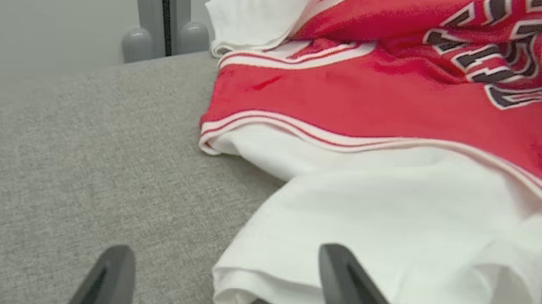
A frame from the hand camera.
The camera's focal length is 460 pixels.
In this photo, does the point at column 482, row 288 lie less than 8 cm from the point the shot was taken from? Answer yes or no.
No
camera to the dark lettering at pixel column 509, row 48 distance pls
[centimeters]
Approximately 25.3 cm.
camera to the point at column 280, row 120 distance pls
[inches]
Looks like 8.0 in.
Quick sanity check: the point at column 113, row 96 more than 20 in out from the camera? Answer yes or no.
No
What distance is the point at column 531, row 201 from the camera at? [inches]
The point at column 531, row 201 sits about 6.7 in away.
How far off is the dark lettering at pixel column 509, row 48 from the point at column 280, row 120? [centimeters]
They're about 13.4 cm apart.
